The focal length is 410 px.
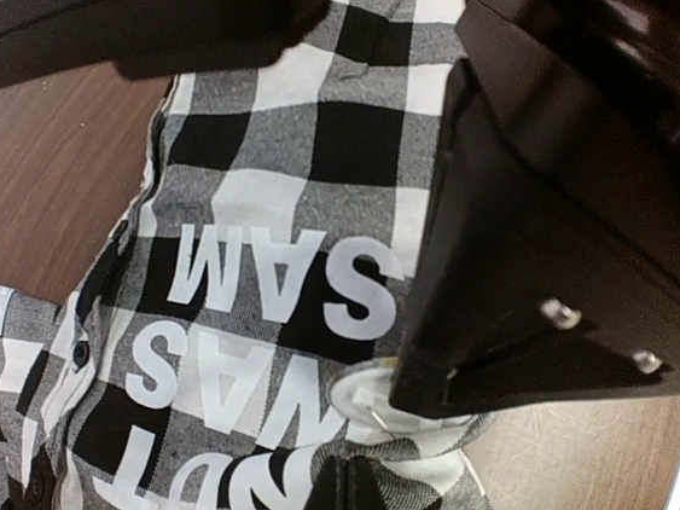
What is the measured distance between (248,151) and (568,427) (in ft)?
0.68

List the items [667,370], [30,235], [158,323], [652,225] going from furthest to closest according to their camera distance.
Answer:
[30,235] > [158,323] > [667,370] > [652,225]

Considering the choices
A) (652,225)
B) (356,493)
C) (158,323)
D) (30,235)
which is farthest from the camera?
(30,235)

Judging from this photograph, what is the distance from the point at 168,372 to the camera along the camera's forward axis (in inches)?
5.78

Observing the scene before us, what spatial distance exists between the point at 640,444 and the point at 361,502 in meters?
0.19

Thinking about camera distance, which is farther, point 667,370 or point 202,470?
point 202,470

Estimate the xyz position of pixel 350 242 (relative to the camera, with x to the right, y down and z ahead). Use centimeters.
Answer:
(0.4, -0.5, 15.4)

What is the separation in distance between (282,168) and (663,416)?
0.800 ft

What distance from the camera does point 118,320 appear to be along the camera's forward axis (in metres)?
0.16

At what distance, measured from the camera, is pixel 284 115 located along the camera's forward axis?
7.20 inches

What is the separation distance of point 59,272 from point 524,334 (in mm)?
262

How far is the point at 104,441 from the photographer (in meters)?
0.14

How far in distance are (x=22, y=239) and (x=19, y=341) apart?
8.5cm

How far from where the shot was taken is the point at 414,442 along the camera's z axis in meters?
0.11

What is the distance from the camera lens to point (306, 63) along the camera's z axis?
19.1 cm

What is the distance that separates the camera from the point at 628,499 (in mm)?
154

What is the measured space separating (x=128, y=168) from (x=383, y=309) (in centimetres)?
20.1

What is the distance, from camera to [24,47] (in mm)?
33

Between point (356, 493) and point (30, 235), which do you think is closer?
point (356, 493)

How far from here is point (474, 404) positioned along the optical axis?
8.6 centimetres

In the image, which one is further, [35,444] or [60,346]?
[60,346]

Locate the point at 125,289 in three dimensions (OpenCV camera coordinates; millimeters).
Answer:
(-99, 15, 169)

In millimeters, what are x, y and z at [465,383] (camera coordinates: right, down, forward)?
(29, 29, 87)
